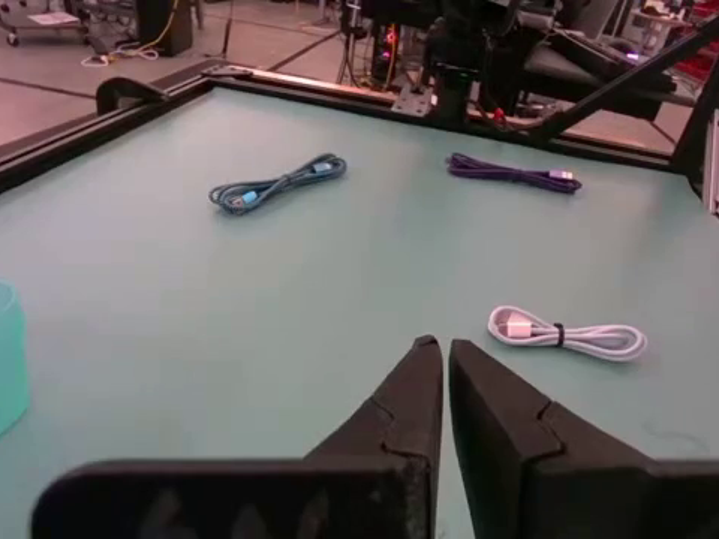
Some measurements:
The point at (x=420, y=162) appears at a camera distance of 26 in.
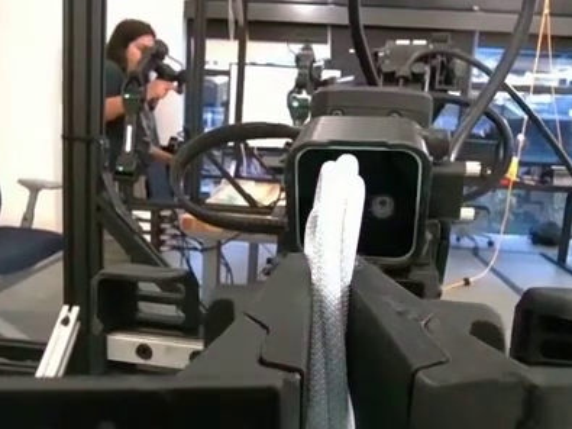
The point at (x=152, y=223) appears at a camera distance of 65 in.
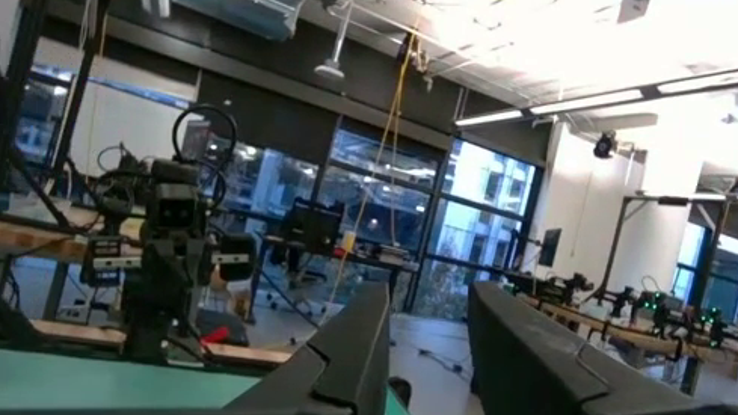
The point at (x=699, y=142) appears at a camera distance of 174 in.
